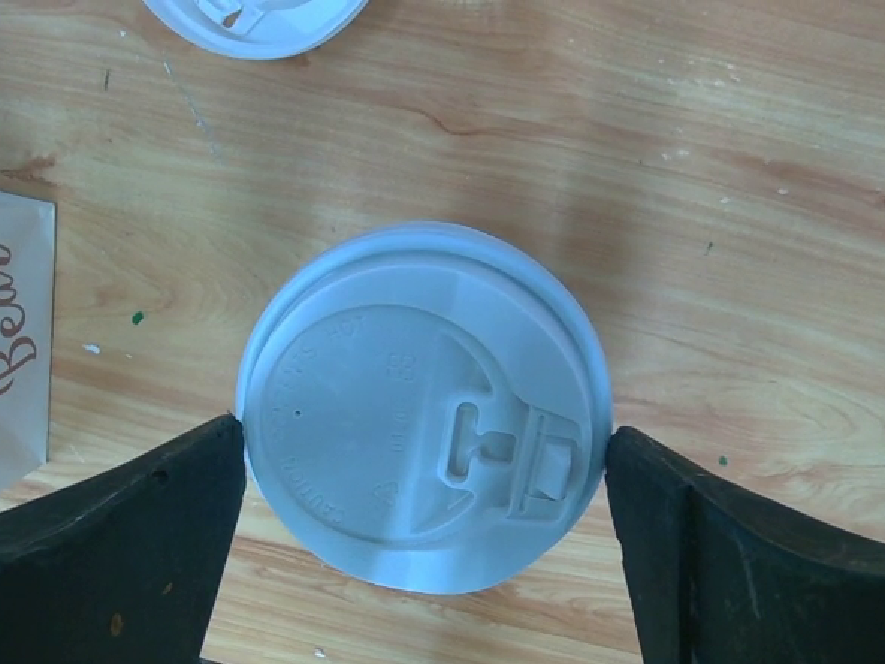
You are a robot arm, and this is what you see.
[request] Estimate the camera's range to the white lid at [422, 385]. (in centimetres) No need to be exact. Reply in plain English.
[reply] The white lid at [422, 385] lies at roughly 13 cm from the camera.
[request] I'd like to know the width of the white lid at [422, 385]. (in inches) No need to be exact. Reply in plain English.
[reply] The real width of the white lid at [422, 385] is roughly 3 in.
